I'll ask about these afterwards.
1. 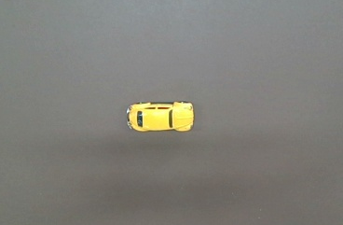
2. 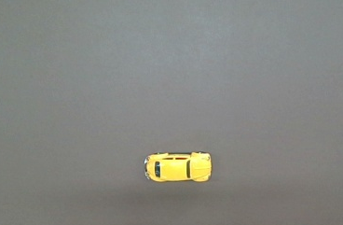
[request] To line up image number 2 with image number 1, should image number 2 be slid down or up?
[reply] up
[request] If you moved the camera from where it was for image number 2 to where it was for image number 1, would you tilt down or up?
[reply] down
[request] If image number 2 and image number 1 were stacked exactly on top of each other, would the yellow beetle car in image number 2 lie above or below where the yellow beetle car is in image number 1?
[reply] below
